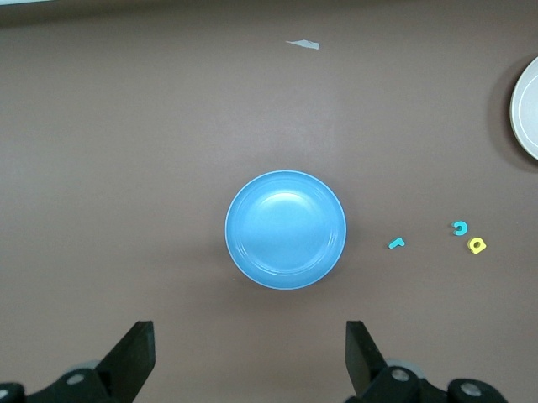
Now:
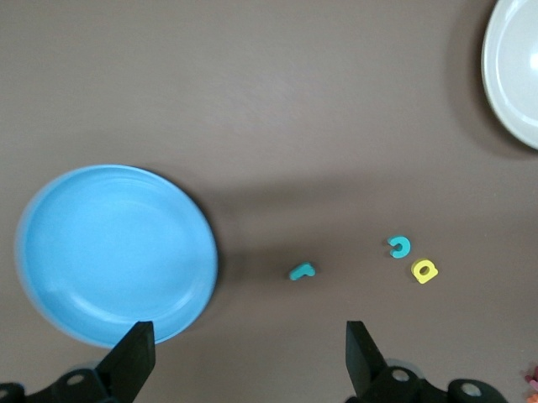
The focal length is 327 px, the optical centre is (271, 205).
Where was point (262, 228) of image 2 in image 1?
[371, 213]
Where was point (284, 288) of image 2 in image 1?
[385, 253]
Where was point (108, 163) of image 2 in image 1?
[277, 170]
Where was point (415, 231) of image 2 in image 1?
[470, 217]
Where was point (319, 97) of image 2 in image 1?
[408, 132]
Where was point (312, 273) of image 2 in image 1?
[403, 244]
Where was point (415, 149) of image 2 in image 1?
[469, 164]
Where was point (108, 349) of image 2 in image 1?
[264, 294]
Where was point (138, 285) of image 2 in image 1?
[290, 249]
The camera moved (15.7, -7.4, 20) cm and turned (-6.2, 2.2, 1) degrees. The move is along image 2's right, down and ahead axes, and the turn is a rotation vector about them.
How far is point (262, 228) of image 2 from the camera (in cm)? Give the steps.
In image 1: (371, 213)
Lens distortion: small
With the camera's turn undone = (371, 213) rotated by (6.2, -2.2, -1) degrees = (358, 176)
Disparity in x = 358 - 262 = 96 px
Pixels from centre = 358 - 271 = 87 px
Depth = (focal length * move right - pixels from centre * move ahead) / disparity = (327 * 15.7 - 87 * 20) / 96 = (5133.9 - 1740) / 96 = 3393.9 / 96 = 35.4 cm
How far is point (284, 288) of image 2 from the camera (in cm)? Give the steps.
In image 1: (385, 253)
Lens distortion: small
With the camera's turn undone = (385, 253) rotated by (6.2, -2.2, -1) degrees = (371, 215)
Disparity in x = 371 - 284 = 87 px
Pixels from centre = 371 - 271 = 100 px
Depth = (focal length * move right - pixels from centre * move ahead) / disparity = (327 * 15.7 - 100 * 20) / 87 = (5133.9 - 2000) / 87 = 3133.9 / 87 = 36.0 cm
